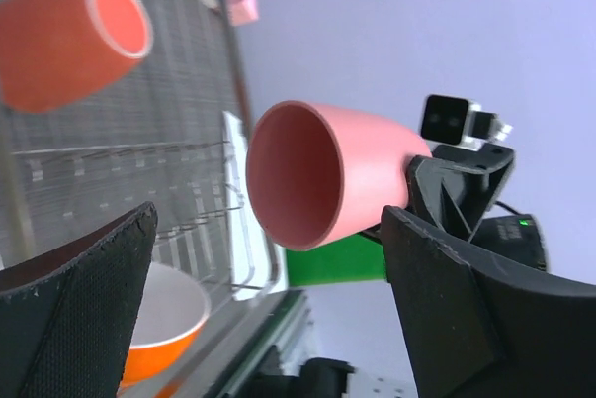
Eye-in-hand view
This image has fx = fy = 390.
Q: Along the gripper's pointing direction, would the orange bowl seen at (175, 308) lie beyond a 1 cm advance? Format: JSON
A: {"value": true}
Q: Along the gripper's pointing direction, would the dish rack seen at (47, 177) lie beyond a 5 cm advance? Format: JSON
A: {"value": true}
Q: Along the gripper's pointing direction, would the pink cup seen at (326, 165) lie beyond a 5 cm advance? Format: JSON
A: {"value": true}
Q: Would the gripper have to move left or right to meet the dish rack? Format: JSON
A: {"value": "left"}
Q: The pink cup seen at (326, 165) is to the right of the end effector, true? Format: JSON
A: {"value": true}
